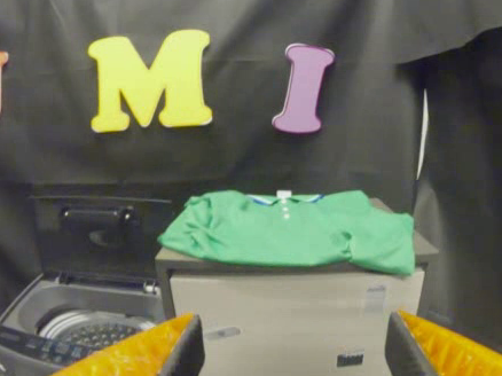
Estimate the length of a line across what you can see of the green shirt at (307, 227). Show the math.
Actual size ≈ 34.0 cm
Edges: (176, 219), (411, 234)
Size in the image = √((411 − 176)² + (234 − 219)²) = 235 px
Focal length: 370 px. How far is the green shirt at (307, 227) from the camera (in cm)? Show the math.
Depth = focal length × actual size / size in the image = 370 × 34.0 / 235 = 53.5 cm
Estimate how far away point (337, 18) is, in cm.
99.3
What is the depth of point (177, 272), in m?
0.448
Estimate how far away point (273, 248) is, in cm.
47.0
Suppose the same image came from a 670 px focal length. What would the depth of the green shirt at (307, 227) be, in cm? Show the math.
Depth = focal length × actual size / size in the image = 670 × 34.0 / 235 = 96.9 cm
